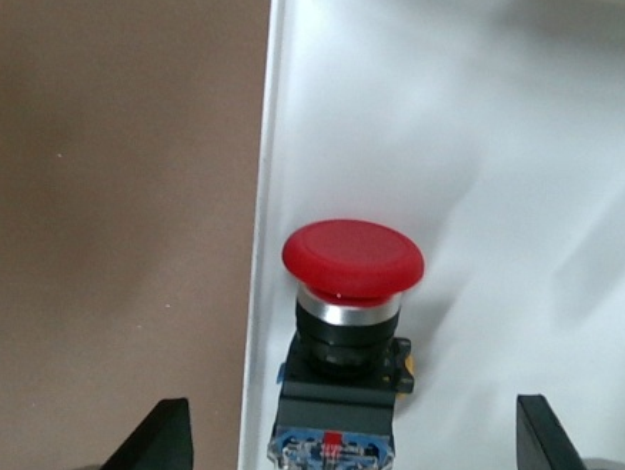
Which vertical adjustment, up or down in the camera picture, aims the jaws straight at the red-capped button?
up

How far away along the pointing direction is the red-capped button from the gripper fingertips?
2.0 in

